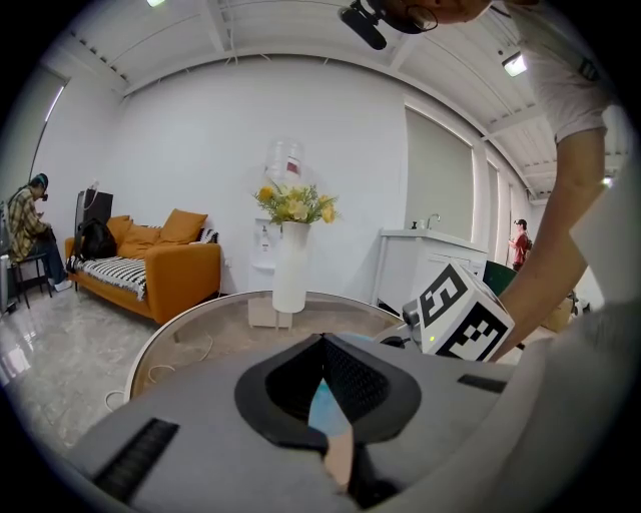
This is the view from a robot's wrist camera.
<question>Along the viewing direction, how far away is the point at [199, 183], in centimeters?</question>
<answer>107.3 centimeters</answer>
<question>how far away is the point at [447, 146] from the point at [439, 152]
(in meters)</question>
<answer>0.268 meters</answer>
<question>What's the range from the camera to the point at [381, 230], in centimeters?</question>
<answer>133.4 centimeters</answer>
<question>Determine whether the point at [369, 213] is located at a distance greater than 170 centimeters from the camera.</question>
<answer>no</answer>
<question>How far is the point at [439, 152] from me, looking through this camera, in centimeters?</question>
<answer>144.8 centimeters</answer>
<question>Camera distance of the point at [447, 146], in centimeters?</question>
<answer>145.9 centimeters</answer>
